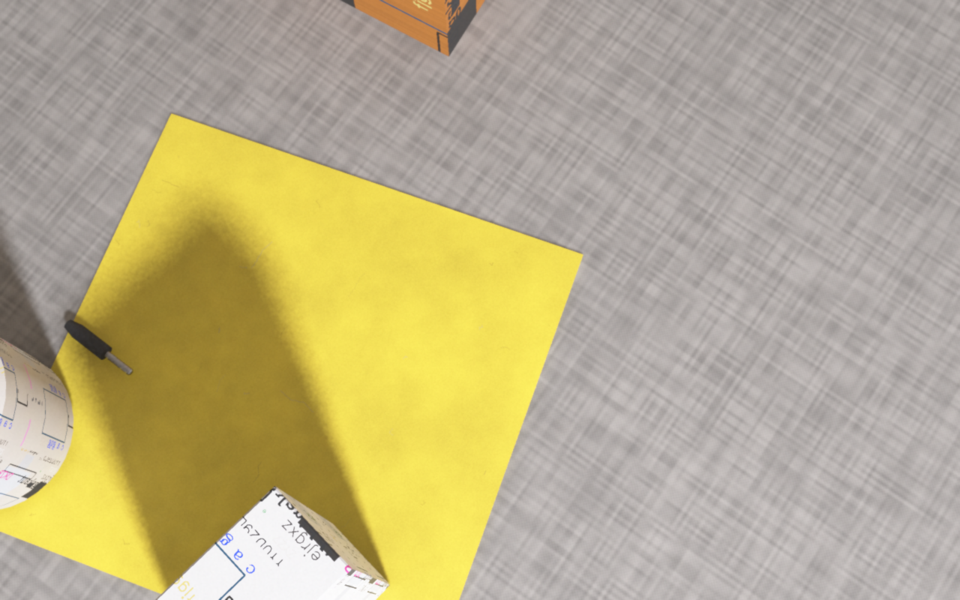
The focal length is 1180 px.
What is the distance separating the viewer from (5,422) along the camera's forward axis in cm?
54.3

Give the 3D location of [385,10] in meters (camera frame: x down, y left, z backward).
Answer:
(-0.166, 0.054, -0.678)

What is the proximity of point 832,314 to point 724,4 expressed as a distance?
19.6cm

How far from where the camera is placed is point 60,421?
1.996 feet

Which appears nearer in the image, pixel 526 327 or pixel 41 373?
pixel 41 373

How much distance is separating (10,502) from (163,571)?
3.40 inches

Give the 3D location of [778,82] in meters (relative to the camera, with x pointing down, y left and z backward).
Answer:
(-0.125, -0.173, -0.684)

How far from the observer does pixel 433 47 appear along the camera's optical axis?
2.264 feet

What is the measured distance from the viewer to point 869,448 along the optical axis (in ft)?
2.055

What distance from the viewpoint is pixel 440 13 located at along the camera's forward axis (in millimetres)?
645

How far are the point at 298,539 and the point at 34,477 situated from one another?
0.219 m

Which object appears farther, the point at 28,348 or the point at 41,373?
the point at 28,348

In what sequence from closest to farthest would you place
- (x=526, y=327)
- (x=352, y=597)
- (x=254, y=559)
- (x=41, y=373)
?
(x=254, y=559)
(x=352, y=597)
(x=41, y=373)
(x=526, y=327)

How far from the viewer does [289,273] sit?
65.5cm

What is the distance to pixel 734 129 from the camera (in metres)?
0.676

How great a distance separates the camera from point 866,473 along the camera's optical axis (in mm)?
623

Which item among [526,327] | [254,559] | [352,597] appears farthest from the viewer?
[526,327]

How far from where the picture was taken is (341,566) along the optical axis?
1.459ft

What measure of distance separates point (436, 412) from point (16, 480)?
21.4cm

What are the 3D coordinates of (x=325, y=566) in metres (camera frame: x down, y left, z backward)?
(0.100, 0.058, -0.445)

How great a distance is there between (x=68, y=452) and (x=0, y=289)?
0.335 feet

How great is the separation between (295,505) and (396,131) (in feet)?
0.910

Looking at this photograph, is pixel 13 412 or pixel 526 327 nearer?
pixel 13 412
